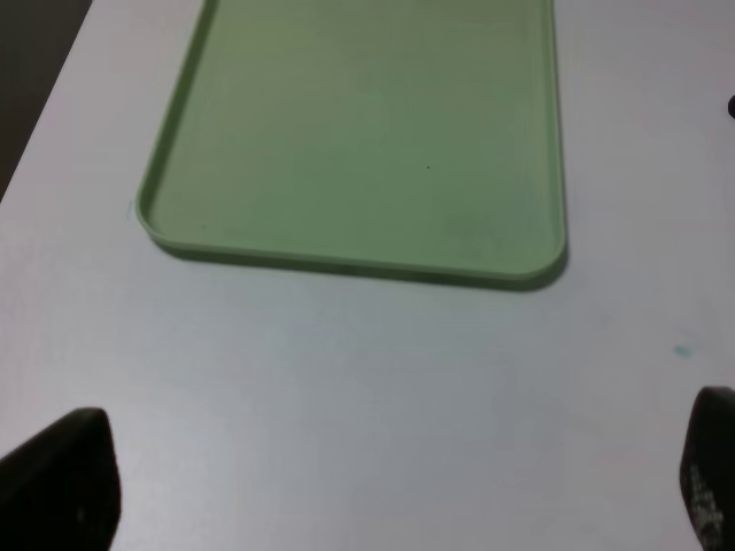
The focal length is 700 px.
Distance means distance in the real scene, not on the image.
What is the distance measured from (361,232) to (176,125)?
0.507 ft

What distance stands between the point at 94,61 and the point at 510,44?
31.1 cm

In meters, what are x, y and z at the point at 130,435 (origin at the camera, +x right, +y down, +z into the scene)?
(-0.124, 0.086, 0.370)

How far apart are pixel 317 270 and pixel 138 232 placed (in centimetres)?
11.6

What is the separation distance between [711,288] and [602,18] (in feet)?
0.812

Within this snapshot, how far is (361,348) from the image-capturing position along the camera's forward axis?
399mm

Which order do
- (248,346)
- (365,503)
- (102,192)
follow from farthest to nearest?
(102,192) > (248,346) > (365,503)

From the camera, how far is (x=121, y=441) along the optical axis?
0.368m

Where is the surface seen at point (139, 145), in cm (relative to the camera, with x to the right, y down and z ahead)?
(-15.4, -8.6, 47.8)

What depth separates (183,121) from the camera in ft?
1.598

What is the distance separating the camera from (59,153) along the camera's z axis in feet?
1.555

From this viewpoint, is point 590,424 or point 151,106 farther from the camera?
point 151,106

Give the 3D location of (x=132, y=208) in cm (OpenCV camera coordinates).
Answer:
(-15.0, -4.1, 45.0)

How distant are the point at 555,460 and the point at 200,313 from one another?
0.699ft

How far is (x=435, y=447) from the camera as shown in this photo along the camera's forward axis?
368 mm

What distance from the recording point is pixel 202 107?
1.621ft

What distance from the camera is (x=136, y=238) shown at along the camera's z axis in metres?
0.437

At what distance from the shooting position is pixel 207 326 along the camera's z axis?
40.5cm

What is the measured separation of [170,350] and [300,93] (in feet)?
0.695

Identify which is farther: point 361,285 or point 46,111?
point 46,111

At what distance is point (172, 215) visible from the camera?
17.52 inches

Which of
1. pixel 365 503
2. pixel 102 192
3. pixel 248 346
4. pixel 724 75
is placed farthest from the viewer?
pixel 724 75

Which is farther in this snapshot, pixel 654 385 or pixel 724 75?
pixel 724 75
